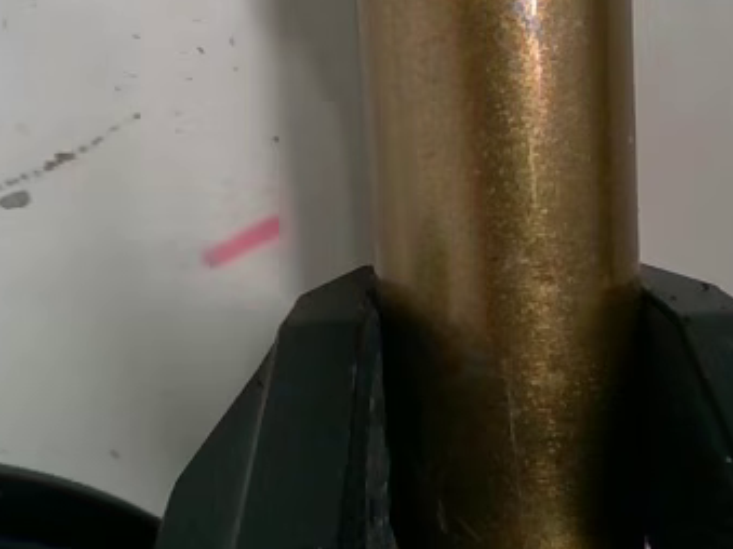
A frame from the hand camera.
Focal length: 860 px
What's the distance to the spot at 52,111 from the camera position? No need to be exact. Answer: 12 cm.
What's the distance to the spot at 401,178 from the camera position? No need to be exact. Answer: 8 cm.
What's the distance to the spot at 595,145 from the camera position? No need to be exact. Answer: 8 cm.
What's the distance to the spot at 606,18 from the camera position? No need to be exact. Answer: 8 cm.
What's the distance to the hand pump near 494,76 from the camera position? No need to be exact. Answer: 7 cm.
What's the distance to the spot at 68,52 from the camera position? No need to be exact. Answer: 12 cm.
